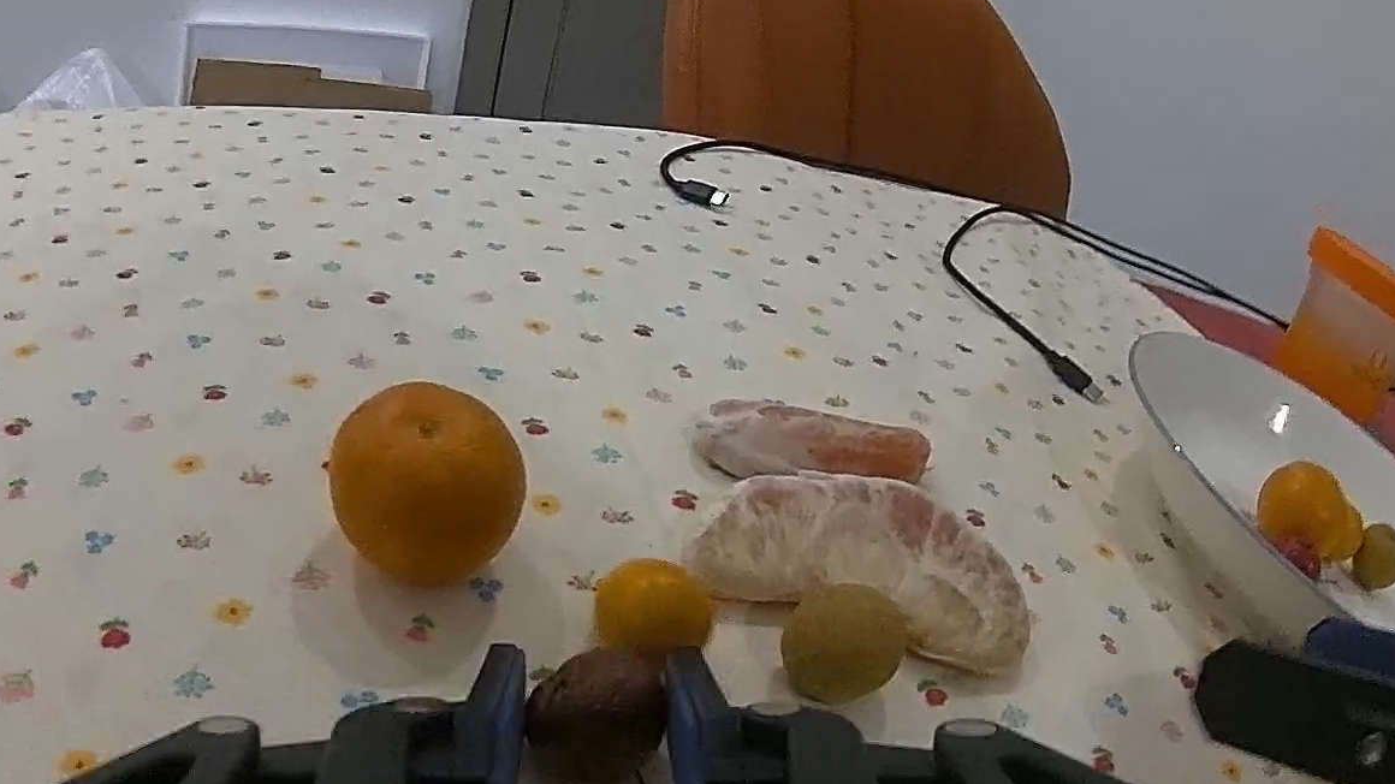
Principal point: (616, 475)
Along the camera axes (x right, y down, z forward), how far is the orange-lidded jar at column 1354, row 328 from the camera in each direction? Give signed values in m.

(0.431, -0.073, 0.372)

